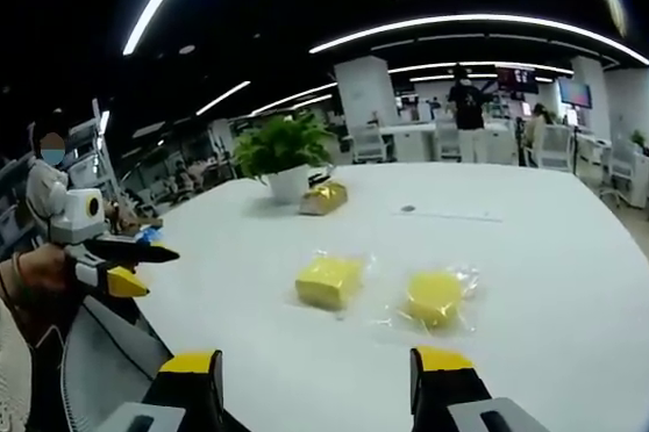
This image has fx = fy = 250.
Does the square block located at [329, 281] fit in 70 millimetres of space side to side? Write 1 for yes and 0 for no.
0

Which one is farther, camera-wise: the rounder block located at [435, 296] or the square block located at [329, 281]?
square block

